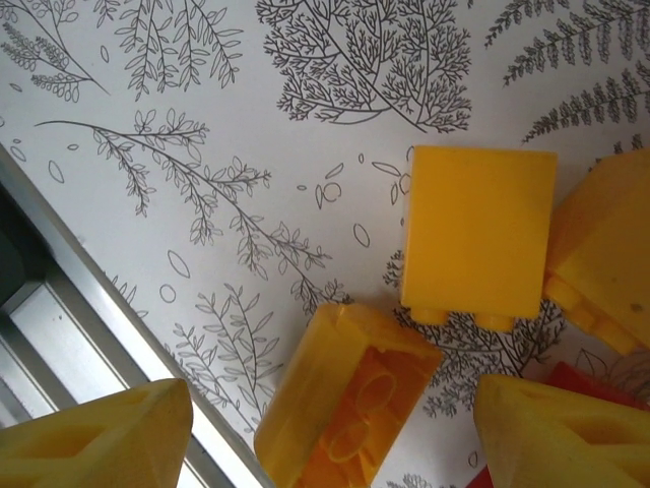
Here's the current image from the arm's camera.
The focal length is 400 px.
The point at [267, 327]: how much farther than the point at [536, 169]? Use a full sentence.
Depth-wise, the point at [267, 327] exceeds the point at [536, 169] by 4.4 centimetres.

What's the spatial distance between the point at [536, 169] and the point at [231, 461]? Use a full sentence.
The straight-line distance between the point at [536, 169] and the point at [231, 461] is 13.3 centimetres.

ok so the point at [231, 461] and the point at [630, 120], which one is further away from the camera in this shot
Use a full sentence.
When the point at [231, 461] and the point at [630, 120] are compared by camera distance, the farther is the point at [231, 461].

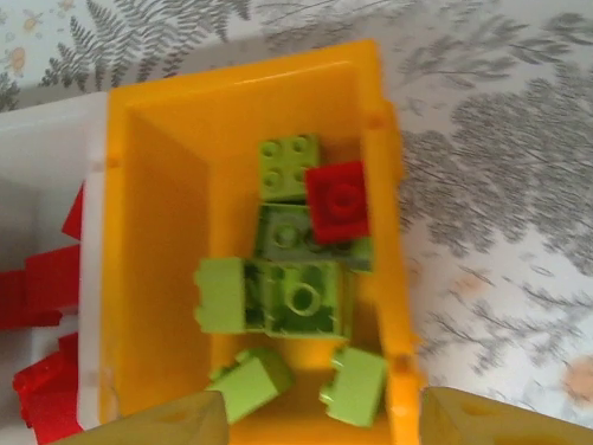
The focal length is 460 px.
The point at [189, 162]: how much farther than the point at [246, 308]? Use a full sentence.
Depth-wise, the point at [189, 162] exceeds the point at [246, 308] by 4.8 centimetres.

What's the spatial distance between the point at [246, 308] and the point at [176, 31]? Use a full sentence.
The straight-line distance between the point at [246, 308] and the point at [176, 31] is 20.1 centimetres.

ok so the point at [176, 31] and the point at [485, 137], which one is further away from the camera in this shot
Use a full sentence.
When the point at [176, 31] and the point at [485, 137] are compared by camera distance, the farther is the point at [176, 31].

